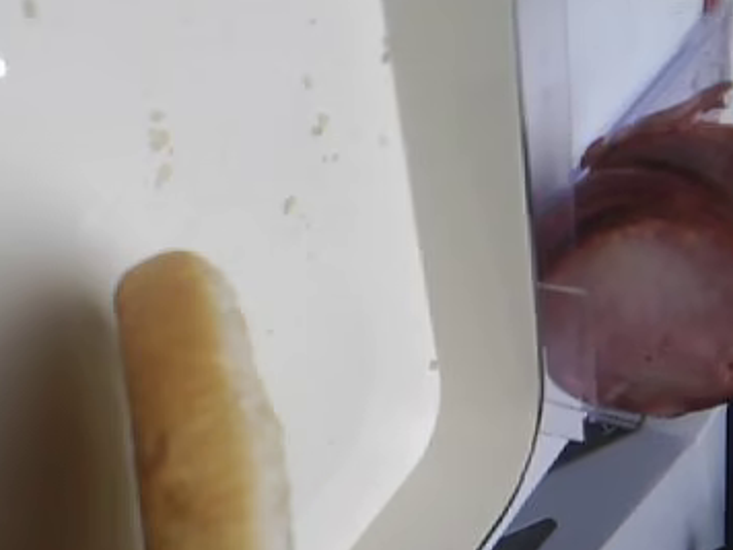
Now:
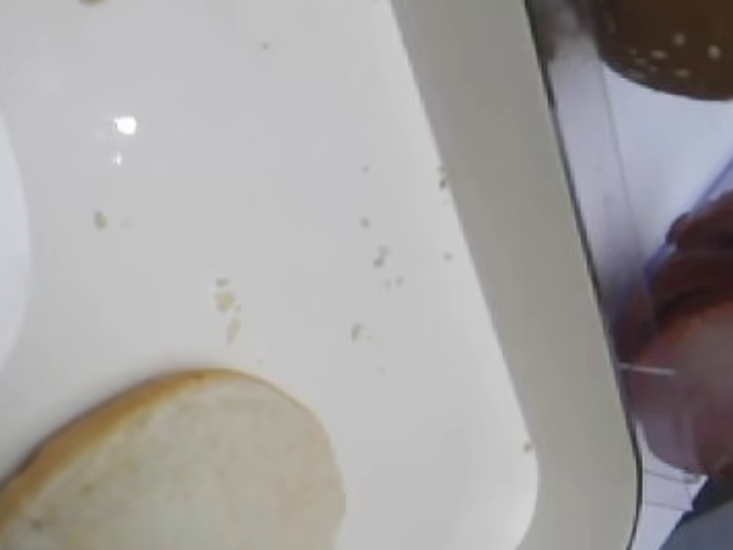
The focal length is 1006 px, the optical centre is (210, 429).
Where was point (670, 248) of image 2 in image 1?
[581, 173]
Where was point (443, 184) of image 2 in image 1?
[385, 58]
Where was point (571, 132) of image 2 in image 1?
[524, 9]
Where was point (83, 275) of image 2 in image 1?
[3, 69]
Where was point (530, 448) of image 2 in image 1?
[435, 365]
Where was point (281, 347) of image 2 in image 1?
[211, 207]
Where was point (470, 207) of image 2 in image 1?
[409, 87]
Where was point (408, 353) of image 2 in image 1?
[335, 241]
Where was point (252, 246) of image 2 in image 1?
[191, 80]
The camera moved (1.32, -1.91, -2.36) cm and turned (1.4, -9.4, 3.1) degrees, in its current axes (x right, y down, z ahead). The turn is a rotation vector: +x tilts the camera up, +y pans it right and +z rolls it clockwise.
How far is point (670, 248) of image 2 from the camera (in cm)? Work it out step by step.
In image 1: (581, 173)
Lens distortion: small
With the camera's turn undone = (581, 173) rotated by (-1.4, 9.4, -3.1) degrees = (764, 155)
Disparity in x = 764 − 670 = 94 px
Pixels from centre = 764 − 210 = 554 px
Depth = (focal length × move right − pixels from centre × move ahead) / disparity = (1006 × 1.32 − 554 × (-2.36)) / 94 = (1327.92 − (-1307.44)) / 94 = 2635.36 / 94 = 28.0 cm
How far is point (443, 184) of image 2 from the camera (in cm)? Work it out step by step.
In image 1: (385, 58)
Lens distortion: small
With the camera's turn undone = (385, 58) rotated by (-1.4, 9.4, -3.1) degrees = (538, 57)
Disparity in y = 57 − 184 = -127 px
Pixels from centre = 57 − 429 = -372 px
Depth = (focal length × move down − pixels from centre × move ahead) / disparity = (1006 × (-1.91) − (-372) × (-2.36)) / (-127) = (-1921.46 − 877.92) / (-127) = -2799.38 / (-127) = 22.0 cm
